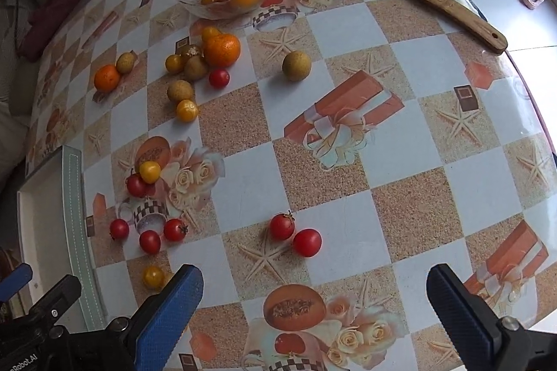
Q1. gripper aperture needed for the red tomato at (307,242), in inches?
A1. 0.8 in or so.

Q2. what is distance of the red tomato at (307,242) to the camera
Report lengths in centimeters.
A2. Roughly 19.7 cm.

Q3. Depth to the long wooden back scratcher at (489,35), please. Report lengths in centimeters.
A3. I'd say 19.9 cm.

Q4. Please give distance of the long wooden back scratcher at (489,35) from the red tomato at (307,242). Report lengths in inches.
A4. Approximately 10.9 in.

